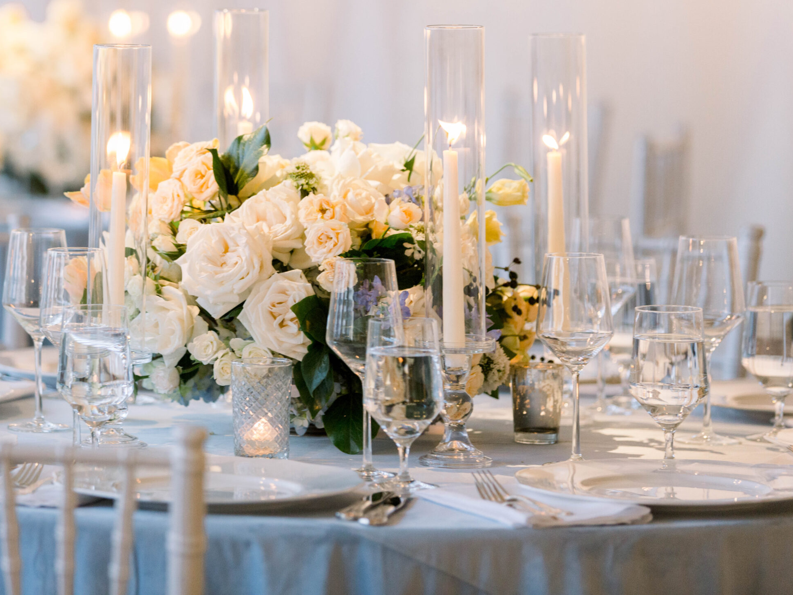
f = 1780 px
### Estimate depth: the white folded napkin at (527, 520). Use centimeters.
163.5

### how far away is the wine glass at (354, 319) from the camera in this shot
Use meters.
1.813

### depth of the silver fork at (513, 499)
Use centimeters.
169.7

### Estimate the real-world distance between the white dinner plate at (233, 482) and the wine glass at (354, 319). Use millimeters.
210

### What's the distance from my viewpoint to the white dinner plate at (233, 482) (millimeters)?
1744

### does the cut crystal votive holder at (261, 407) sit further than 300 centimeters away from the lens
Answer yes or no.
No

